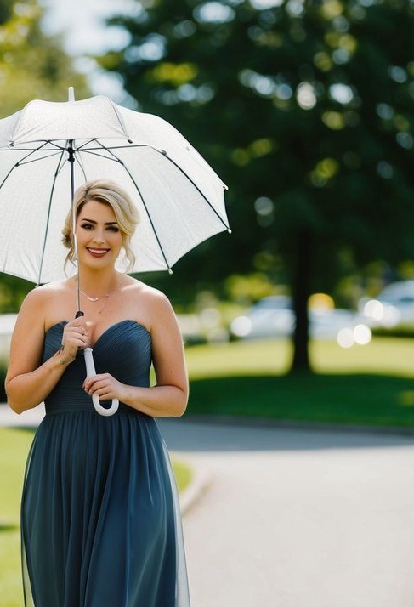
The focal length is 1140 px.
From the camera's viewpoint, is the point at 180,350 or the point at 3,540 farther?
the point at 3,540

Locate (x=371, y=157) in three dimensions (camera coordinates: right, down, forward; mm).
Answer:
(3525, -3118, 24476)

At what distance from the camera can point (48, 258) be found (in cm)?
544

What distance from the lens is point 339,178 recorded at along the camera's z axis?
81.9 feet

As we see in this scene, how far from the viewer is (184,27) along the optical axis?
85.3 feet

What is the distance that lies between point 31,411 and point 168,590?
20670 millimetres

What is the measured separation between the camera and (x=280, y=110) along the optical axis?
24.0m

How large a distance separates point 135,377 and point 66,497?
559 millimetres

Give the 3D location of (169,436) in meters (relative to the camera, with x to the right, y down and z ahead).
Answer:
(-0.63, 2.25, 19.26)

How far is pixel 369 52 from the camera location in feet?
78.6

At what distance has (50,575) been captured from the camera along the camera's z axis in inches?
183

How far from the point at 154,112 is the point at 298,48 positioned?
3.64 m

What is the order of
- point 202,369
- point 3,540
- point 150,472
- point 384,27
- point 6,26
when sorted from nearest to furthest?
point 150,472, point 3,540, point 6,26, point 384,27, point 202,369

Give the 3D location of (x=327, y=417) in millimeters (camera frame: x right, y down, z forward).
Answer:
(2190, 2076, 20761)

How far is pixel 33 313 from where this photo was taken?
470cm

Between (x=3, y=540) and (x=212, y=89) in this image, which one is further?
(x=212, y=89)

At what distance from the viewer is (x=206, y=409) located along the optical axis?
2293 centimetres

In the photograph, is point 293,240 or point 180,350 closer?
point 180,350

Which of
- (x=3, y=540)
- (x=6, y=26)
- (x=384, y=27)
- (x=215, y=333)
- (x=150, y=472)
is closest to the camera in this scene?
(x=150, y=472)

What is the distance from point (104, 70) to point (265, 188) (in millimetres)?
5464

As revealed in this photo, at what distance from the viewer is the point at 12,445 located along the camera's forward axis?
1719 cm

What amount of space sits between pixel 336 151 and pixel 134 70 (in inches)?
213

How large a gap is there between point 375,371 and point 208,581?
2033 centimetres
